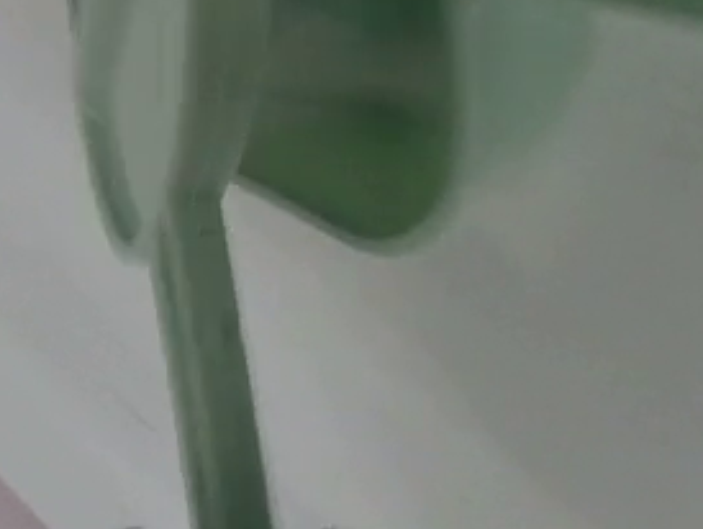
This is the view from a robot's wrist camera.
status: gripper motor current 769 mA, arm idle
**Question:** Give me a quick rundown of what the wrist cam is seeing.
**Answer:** A green object with rounded parts and a long straight bar comes in from the top of the frame, seen very close up. Behind it is a plain pale grey surface, with a small pinkish patch in the bottom left corner.

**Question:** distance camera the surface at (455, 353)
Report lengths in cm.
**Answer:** 23.6

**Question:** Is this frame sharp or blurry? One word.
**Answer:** Blurry

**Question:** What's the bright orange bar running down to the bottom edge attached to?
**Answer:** The bar is green, not orange, and it joins the rounded green part at the top.

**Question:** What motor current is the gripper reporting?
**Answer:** The gripper motor current is 769 mA.

